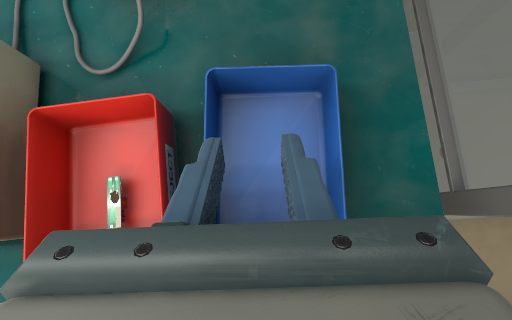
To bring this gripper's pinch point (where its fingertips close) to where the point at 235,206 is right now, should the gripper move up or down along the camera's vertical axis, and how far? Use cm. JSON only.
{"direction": "down", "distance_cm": 4.8}

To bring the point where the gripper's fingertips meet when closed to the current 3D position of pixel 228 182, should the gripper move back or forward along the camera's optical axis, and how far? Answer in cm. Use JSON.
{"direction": "forward", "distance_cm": 9.2}

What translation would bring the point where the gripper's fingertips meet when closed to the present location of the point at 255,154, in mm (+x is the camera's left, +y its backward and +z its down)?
(-2, -96, 0)

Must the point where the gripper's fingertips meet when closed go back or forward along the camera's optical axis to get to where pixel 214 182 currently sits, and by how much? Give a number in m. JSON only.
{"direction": "back", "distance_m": 0.034}

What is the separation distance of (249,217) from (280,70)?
0.129 metres

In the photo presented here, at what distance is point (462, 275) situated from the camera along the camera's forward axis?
0.197 ft

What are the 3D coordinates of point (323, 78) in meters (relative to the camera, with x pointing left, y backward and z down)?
(-0.059, -0.241, -0.071)

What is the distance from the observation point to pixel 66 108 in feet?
0.751

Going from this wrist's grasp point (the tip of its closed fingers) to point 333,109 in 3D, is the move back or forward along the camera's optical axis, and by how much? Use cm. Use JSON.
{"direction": "forward", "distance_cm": 6.2}

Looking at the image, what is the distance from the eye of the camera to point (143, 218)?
253mm

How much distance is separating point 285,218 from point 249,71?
13.0 cm

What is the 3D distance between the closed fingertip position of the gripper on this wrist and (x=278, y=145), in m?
0.099

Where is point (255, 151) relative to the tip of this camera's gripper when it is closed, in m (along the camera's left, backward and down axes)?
(-0.002, -0.096, -0.002)

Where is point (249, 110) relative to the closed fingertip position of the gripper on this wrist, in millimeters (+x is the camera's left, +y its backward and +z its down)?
(4, -104, -42)

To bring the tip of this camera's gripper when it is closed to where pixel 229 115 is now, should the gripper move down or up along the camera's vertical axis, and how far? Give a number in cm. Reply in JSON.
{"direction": "up", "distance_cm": 3.7}

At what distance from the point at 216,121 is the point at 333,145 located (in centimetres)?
10.8

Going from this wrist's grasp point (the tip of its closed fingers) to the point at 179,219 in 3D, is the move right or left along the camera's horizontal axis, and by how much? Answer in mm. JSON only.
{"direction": "left", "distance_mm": 25}

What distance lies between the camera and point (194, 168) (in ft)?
0.422

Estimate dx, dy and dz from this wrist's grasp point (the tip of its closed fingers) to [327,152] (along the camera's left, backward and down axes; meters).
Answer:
(-0.066, -0.086, -0.001)

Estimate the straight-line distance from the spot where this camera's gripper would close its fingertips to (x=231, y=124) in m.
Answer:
0.108
